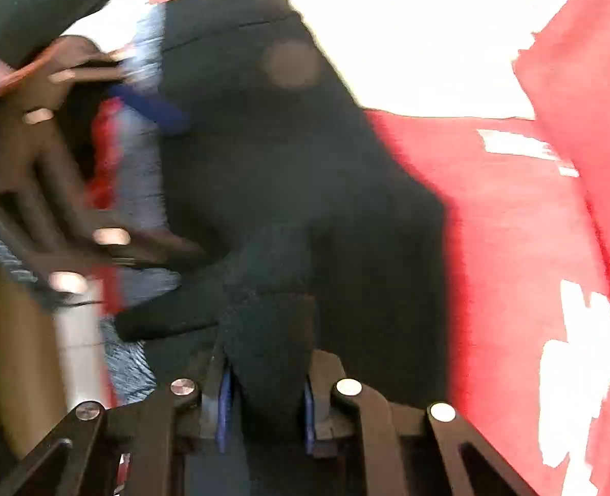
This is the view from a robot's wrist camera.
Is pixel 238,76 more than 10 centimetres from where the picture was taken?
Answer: yep
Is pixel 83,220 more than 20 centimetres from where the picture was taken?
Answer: nope
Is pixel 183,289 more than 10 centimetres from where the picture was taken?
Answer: yep
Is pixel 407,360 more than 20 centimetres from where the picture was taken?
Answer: nope
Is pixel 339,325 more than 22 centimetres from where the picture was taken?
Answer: nope
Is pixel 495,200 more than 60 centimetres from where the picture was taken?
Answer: nope
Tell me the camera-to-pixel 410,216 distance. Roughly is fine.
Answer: about 19 centimetres
